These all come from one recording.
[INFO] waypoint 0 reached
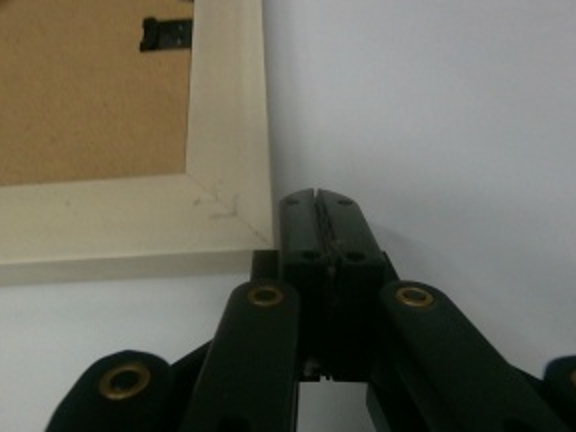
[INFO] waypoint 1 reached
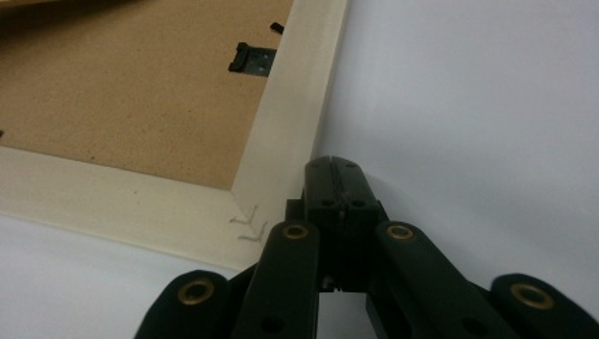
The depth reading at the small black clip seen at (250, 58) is 14 cm.
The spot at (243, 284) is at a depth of 6 cm.
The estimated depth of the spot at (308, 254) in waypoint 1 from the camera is 6 cm.
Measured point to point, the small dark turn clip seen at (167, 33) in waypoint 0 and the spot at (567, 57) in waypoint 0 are 14 cm apart.
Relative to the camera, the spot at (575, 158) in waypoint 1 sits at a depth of 12 cm.
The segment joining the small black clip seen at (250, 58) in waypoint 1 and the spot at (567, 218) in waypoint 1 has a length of 14 cm.
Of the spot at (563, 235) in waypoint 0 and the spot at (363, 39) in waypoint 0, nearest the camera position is the spot at (563, 235) in waypoint 0.
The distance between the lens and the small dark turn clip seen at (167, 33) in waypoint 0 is 16 cm.
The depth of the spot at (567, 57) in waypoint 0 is 15 cm.
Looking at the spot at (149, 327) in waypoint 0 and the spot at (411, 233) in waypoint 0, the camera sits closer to the spot at (149, 327) in waypoint 0.
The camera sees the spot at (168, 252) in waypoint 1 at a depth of 10 cm.
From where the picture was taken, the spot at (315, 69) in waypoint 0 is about 15 cm away.
